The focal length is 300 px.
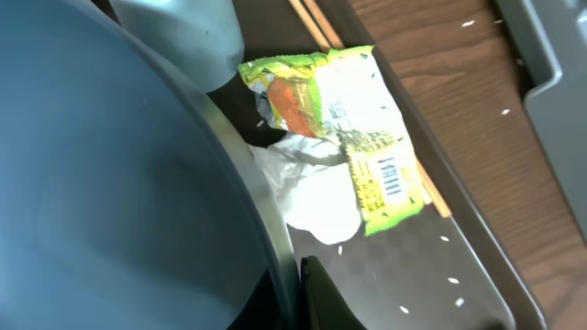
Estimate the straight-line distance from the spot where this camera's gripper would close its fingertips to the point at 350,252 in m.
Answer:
0.128

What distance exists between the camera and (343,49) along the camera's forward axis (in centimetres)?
22.8

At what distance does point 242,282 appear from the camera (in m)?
0.104

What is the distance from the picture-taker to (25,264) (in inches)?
4.57

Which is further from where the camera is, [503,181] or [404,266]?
[503,181]

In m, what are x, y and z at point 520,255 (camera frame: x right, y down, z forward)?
(0.174, 0.069, 0.228)

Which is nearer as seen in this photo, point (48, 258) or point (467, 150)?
point (48, 258)

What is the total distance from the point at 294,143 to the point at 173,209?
10.0 centimetres

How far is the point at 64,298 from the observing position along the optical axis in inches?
4.67

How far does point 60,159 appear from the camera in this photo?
10.8 centimetres

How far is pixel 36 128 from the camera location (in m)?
0.104

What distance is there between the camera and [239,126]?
217 millimetres

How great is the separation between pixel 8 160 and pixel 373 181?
17.7 centimetres

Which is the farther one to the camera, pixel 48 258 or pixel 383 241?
pixel 383 241

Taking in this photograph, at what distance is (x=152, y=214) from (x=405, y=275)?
0.590ft

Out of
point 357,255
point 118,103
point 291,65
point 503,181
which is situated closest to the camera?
point 118,103

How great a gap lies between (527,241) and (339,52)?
8.12 inches

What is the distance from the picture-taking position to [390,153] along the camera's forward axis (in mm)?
198

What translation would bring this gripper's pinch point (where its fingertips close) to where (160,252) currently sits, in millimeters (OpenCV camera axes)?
(-50, -1, 18)

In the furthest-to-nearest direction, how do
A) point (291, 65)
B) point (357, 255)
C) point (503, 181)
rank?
1. point (503, 181)
2. point (357, 255)
3. point (291, 65)

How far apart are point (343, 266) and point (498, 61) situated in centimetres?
21.6

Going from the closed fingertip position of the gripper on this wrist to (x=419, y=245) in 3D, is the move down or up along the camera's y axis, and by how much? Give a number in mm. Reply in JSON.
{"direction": "down", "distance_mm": 25}

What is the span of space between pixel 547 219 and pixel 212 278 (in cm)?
26.4

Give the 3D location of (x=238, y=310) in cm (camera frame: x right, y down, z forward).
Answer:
(-2.0, 5.2, 10.7)

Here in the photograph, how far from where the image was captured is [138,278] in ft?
0.379

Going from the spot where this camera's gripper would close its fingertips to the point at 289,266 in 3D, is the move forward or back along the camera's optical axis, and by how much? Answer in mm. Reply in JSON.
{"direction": "back", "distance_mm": 22}

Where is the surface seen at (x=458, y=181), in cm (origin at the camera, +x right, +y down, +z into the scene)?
(12.5, 1.2, 22.7)
